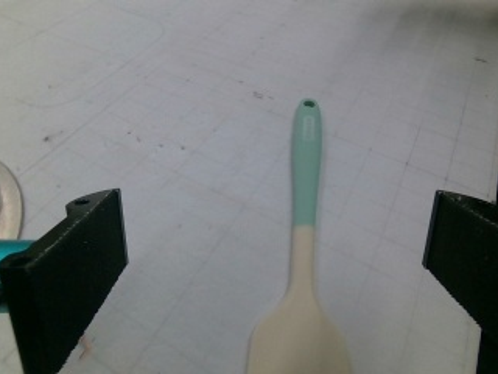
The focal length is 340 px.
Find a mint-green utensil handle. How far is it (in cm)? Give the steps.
Pixel: (305, 133)
Edge pixels: (293, 162), (319, 162)
Span in the image = 319 - 293 = 26 px
Physical span ≈ 1.6 cm
Depth = focal length * physical span / span in the image = 340 * 1.6 / 26 = 20.9 cm
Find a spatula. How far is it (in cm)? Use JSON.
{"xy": [298, 340], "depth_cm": 14.1}
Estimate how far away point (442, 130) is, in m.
0.231
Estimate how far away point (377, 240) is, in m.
0.175
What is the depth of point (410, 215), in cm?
18.5
